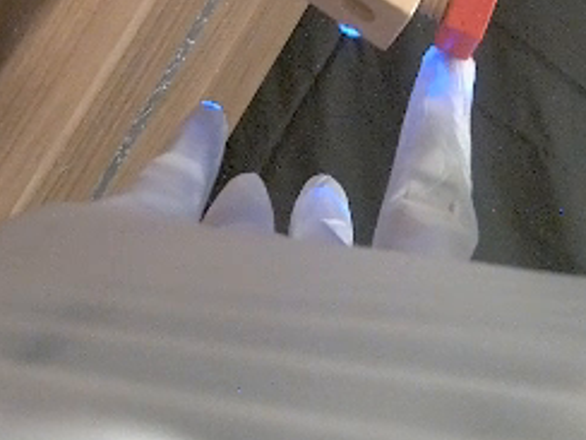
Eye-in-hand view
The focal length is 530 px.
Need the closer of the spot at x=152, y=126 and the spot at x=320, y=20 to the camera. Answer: spot at x=152, y=126
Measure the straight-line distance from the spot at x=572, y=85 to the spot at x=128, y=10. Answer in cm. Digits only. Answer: 53.6
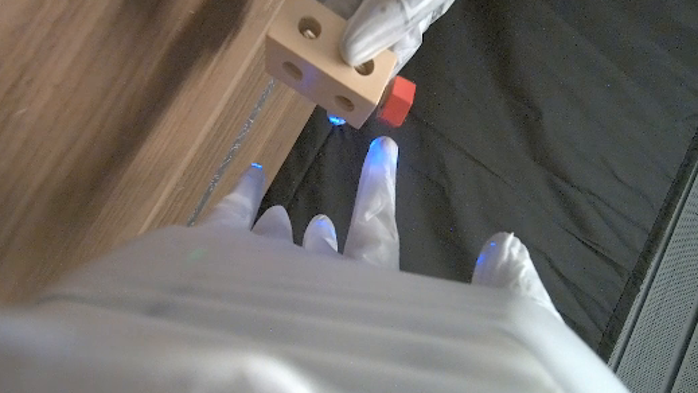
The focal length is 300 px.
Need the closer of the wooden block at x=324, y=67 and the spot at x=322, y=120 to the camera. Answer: wooden block at x=324, y=67
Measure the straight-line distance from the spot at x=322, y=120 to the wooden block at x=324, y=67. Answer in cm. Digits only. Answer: 49.7
